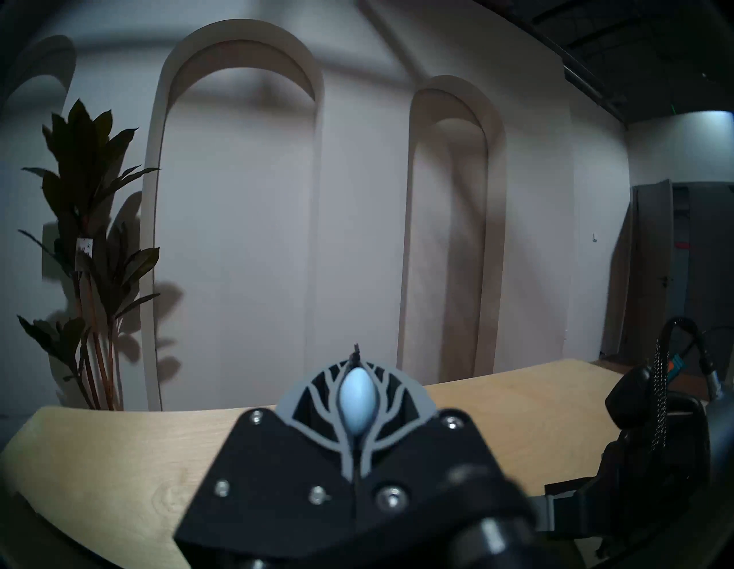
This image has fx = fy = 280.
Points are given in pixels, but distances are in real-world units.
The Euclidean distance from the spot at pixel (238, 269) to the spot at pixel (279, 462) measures 5.0 feet.
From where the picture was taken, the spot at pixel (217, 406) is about 4.8 feet away.
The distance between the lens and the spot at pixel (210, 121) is 4.3 feet.
